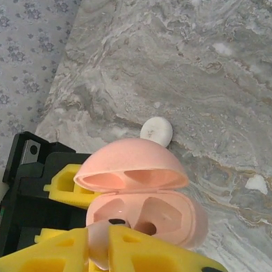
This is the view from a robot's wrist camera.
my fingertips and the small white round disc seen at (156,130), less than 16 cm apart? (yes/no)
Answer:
No.
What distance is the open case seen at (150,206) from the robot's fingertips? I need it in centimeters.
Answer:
2.5
